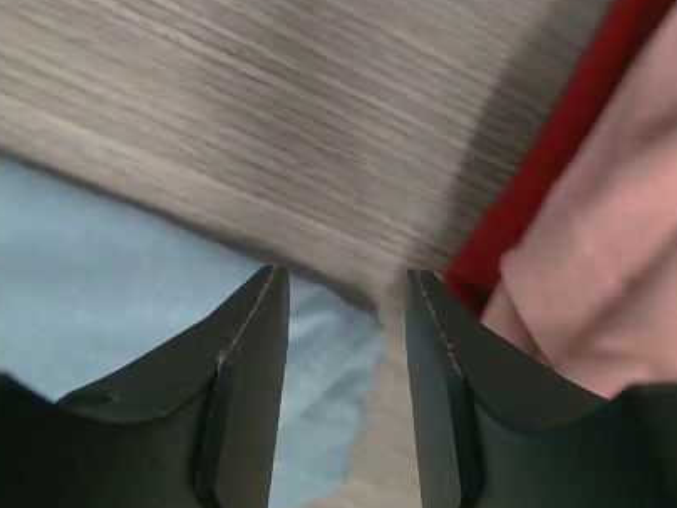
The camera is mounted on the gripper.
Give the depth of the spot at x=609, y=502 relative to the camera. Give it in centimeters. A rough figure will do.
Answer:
Its depth is about 4 centimeters.
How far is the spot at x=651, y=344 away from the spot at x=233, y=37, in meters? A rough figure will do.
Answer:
My estimate is 0.13 meters.
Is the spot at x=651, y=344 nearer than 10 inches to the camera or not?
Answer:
yes
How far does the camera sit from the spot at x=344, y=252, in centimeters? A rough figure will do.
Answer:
Looks like 20 centimeters.
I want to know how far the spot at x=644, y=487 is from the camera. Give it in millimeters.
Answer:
Around 35 millimeters.
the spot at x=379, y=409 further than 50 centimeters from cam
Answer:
no
